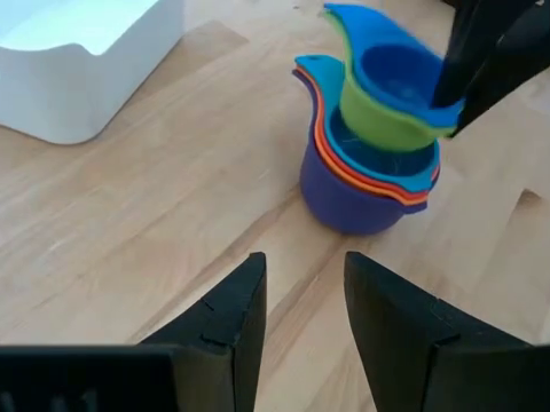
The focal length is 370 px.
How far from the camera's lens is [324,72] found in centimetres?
25.3

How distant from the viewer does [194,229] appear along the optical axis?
0.24 meters

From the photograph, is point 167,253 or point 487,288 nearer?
point 167,253

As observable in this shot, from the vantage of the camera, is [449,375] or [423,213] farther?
[423,213]

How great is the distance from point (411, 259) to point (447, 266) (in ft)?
0.09

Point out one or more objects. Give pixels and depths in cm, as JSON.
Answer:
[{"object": "dark blue cup", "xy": [354, 197], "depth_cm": 21.5}, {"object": "green cup", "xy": [384, 124], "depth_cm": 19.1}]

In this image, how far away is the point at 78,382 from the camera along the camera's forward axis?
0.04m

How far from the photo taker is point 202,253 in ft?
0.76

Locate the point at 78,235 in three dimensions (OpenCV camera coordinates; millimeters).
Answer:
(-120, 18, 224)

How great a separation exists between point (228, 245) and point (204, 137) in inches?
3.74

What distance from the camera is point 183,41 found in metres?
0.35

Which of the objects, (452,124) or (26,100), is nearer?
(452,124)

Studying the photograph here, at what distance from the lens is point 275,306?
0.22m

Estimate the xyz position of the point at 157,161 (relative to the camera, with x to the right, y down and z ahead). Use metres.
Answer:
(-0.084, -0.032, 0.265)

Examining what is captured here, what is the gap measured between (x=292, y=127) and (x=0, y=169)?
8.31 inches

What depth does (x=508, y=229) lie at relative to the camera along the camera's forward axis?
288 millimetres

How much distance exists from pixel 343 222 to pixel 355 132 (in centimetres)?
5.9

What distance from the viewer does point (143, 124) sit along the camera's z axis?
0.28m
